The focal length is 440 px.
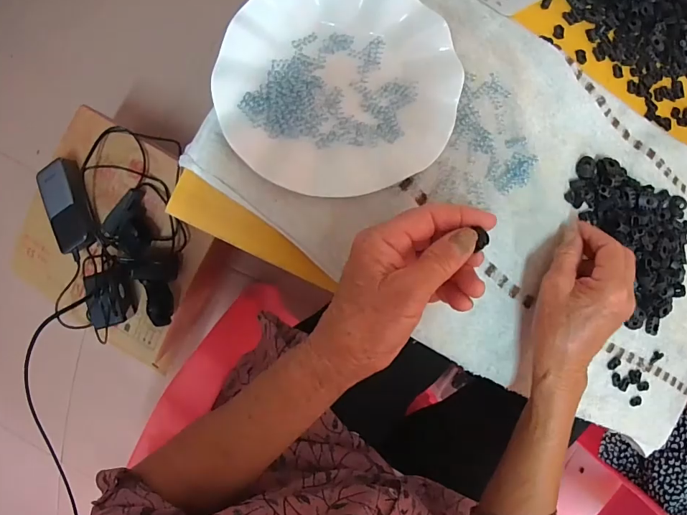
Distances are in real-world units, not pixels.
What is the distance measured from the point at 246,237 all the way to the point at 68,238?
1.200 feet

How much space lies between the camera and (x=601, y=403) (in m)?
0.378

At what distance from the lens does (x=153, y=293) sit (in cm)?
56.9

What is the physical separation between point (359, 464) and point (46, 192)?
54.9 centimetres

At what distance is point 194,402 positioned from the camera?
14.48 inches

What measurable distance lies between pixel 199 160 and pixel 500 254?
10.14 inches

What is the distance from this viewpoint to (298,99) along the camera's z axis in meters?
0.318

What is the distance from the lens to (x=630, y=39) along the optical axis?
35.3 cm

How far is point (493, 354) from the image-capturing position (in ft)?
1.188

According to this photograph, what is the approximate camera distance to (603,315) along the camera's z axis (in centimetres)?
28.0

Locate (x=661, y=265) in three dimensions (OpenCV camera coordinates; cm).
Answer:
(31.2, -0.2, 35.3)

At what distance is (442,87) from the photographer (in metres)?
0.322

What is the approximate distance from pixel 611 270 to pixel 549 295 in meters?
0.053

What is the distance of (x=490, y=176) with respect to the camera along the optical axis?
13.74 inches

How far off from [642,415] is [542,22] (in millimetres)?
437

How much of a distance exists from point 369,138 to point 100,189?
452mm

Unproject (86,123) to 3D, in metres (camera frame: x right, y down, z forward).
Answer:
(-0.403, -0.216, 0.575)

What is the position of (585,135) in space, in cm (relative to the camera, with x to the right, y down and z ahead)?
(21.8, -12.2, 35.4)
